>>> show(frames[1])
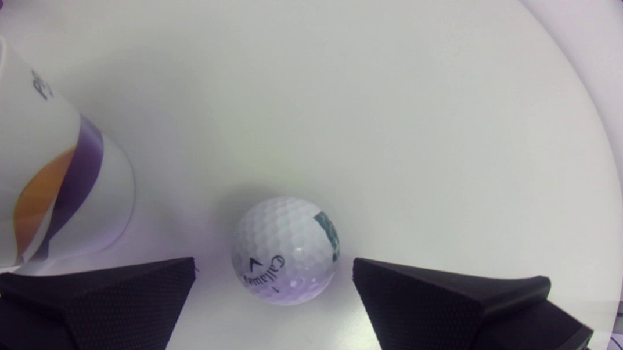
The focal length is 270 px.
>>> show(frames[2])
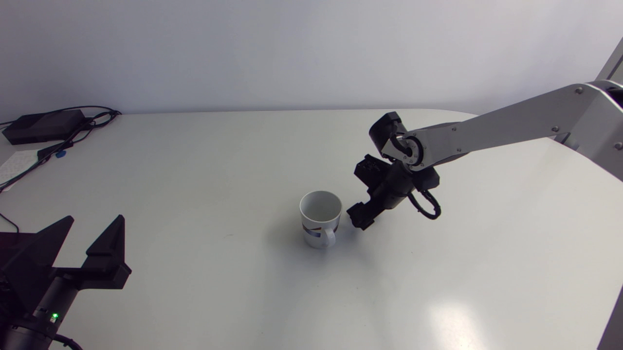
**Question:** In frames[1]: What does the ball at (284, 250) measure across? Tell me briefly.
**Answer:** The width of the ball at (284, 250) is 1.6 inches.

